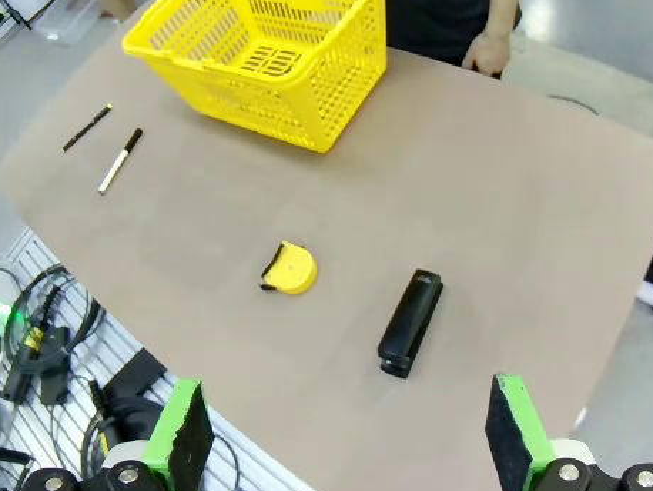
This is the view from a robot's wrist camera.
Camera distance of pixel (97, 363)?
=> 85.3 centimeters
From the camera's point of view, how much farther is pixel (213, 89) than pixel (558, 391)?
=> 19.7 centimeters
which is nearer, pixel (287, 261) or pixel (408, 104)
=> pixel (287, 261)
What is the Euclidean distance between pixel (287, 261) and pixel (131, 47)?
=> 38.9 centimeters
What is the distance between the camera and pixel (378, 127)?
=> 72.4 centimeters
